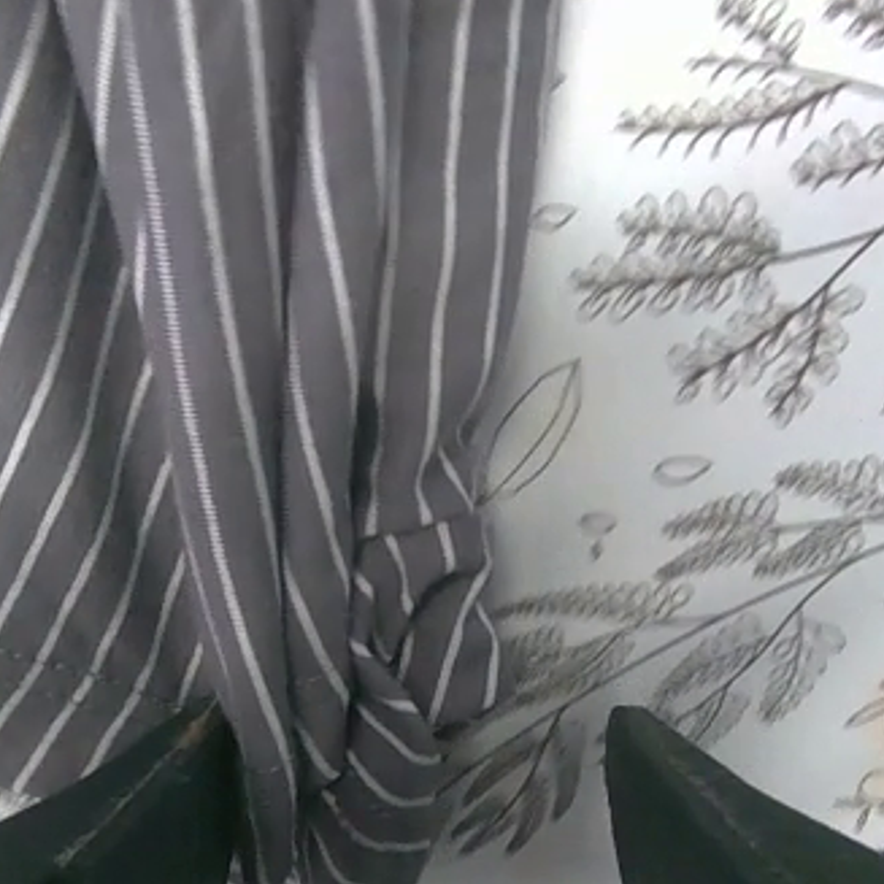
Q1. Is the striped fabric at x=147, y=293 right of the gripper or left of it?
A1. Left, judging by the image.

Q2. Give me the range from the camera to the striped fabric. I need it in m.
A2. 0.108 m or so.

